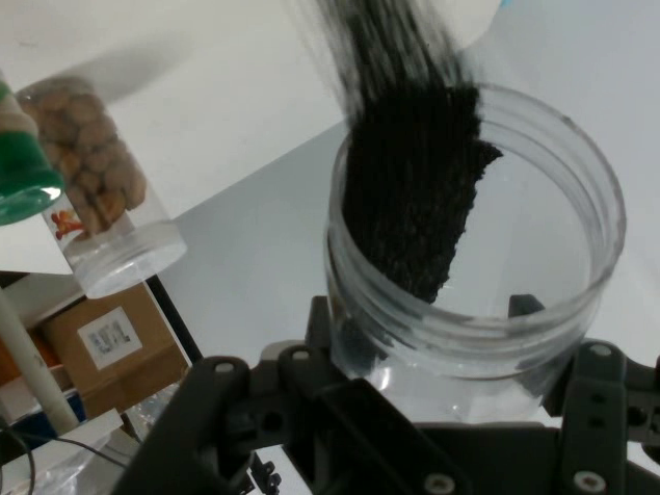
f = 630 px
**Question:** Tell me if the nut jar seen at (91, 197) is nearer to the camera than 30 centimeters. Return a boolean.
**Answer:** False

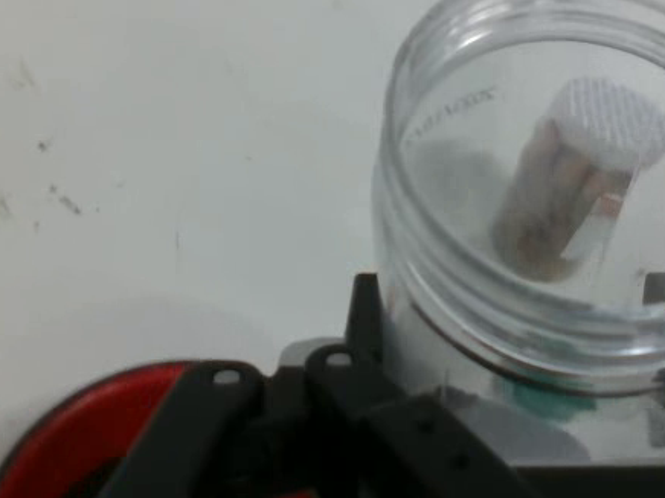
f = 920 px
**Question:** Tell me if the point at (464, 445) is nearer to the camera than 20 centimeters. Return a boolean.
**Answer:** True

